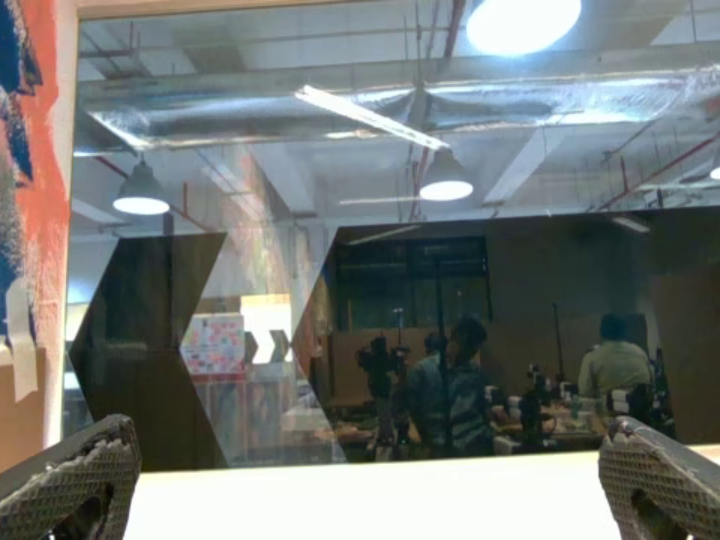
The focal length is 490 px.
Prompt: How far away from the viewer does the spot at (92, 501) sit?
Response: Somewhere near 0.087m.

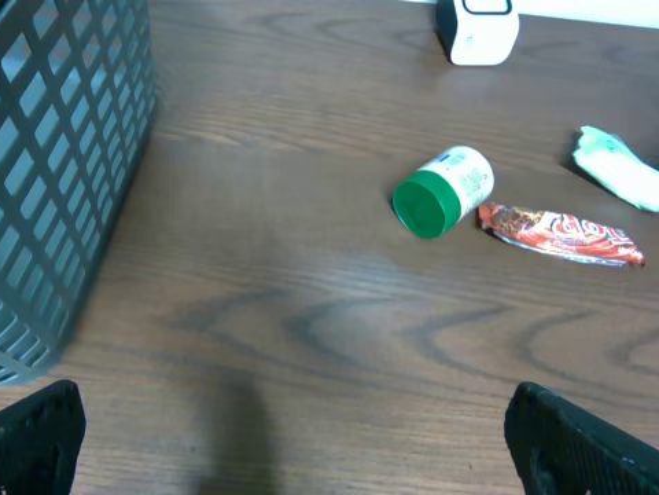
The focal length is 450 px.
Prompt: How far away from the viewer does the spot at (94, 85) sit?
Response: Somewhere near 0.304m.

